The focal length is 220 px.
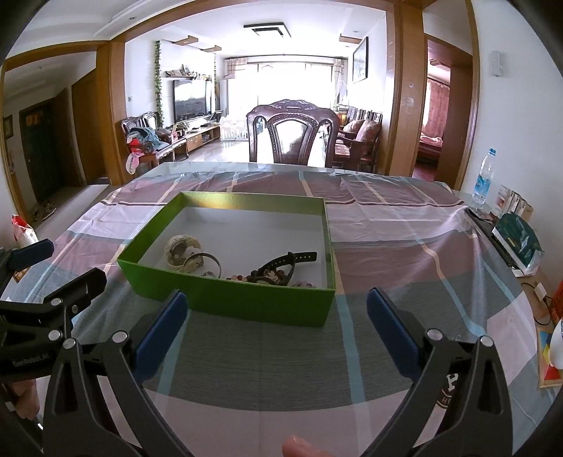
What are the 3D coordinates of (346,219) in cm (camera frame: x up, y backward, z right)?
(2.1, -44.6, 14.6)

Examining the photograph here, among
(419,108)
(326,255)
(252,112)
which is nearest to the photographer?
(326,255)

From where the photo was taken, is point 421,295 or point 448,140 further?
point 448,140

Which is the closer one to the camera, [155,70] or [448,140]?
[448,140]

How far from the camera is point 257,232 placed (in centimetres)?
39.5

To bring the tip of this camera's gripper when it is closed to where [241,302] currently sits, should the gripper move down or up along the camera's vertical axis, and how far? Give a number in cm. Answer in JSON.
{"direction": "down", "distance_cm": 4.4}

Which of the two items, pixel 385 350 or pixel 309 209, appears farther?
pixel 309 209

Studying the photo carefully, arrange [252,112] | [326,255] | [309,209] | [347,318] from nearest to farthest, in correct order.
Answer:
[347,318] < [326,255] < [309,209] < [252,112]

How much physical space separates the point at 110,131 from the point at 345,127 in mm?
3599

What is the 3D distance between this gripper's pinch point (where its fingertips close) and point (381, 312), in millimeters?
63

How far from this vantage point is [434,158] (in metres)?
3.310

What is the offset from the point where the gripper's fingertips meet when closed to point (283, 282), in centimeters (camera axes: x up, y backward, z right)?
(-3.5, -16.0, 0.6)

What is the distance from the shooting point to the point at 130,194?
548 mm

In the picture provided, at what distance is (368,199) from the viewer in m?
0.533

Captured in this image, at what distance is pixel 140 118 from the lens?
101.15 inches

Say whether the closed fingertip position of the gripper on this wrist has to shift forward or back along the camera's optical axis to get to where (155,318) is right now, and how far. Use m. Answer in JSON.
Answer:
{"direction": "back", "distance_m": 0.054}

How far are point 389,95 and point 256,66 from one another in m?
4.371

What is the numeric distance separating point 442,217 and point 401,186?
193mm

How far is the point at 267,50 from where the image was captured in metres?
4.072

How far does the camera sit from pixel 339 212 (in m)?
0.471

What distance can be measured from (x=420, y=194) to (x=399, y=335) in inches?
26.50

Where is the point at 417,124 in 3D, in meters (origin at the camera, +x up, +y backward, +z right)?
(1.031, -1.627, 1.370)

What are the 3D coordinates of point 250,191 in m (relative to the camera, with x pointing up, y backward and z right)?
(0.096, -0.546, -0.071)

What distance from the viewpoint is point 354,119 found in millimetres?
3357

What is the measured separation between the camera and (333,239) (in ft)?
1.284

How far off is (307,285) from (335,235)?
14.6cm

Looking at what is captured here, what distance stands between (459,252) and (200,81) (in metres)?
5.327
